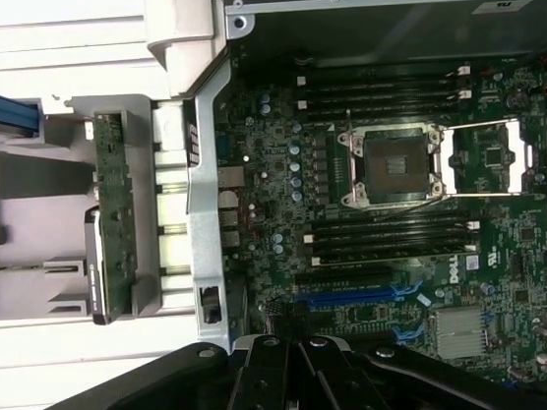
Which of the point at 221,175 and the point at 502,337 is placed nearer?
the point at 221,175

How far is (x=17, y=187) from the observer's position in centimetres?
23.9

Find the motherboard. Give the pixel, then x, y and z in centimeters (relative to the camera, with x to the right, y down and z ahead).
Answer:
[275,184], at (0.2, -1.9, 34.9)

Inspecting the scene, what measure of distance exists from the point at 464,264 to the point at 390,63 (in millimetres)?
197

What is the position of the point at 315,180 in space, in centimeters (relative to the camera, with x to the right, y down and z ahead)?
(3.7, -2.2, 34.8)

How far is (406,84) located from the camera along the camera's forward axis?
0.346 meters

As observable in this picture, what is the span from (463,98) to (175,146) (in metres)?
0.262

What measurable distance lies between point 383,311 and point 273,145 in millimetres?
183

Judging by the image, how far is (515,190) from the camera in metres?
0.311

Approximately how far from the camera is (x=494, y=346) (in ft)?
1.206

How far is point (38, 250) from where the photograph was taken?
1.177ft

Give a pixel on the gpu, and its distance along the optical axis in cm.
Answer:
[114, 213], 30.3 cm

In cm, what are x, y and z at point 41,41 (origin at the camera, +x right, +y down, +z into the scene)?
(-21.7, -15.3, 35.2)

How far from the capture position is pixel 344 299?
1.167 feet

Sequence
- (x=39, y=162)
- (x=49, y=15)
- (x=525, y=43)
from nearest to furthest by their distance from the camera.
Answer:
(x=39, y=162)
(x=525, y=43)
(x=49, y=15)

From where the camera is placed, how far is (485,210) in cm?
36.0

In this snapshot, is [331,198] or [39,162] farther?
[331,198]

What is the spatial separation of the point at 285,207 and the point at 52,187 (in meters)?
0.191

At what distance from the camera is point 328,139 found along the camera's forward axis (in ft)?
1.141
